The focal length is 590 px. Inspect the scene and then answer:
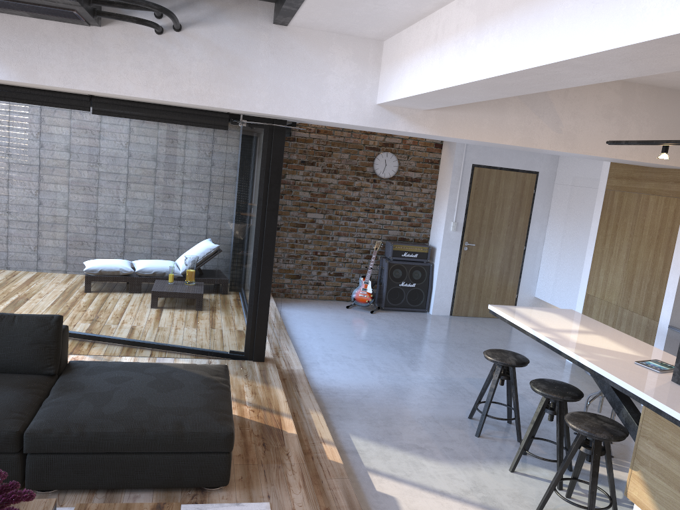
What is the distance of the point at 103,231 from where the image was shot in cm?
503

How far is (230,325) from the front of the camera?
5088 millimetres

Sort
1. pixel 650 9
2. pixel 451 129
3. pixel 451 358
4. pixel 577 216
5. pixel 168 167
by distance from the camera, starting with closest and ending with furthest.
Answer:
pixel 650 9 < pixel 451 129 < pixel 168 167 < pixel 451 358 < pixel 577 216

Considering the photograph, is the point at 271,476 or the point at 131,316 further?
the point at 131,316

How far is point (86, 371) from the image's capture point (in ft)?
11.7

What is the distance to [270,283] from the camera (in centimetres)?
497

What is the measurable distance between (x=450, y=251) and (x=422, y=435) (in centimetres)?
402

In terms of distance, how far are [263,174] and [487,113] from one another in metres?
1.84

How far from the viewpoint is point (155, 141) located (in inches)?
192

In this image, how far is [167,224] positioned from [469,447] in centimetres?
302

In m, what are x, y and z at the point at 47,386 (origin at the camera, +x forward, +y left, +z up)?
(3.37, 1.67, -0.70)

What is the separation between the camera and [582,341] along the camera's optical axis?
422 cm

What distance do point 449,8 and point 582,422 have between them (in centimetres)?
247

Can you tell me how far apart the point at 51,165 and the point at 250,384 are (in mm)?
2508

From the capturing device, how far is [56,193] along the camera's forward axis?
5.01 metres

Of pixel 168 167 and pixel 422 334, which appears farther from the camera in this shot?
pixel 422 334

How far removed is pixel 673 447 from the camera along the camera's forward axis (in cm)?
307

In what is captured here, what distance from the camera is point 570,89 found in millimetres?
4672

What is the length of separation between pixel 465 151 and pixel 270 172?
388 centimetres

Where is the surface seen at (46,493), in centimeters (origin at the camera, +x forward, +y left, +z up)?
(293, 146, -114)

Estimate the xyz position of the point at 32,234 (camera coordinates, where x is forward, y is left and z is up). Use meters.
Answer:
(5.09, 2.66, 0.26)

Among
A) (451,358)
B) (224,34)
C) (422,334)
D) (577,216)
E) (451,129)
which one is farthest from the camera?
(577,216)

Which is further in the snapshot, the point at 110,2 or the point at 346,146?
the point at 346,146
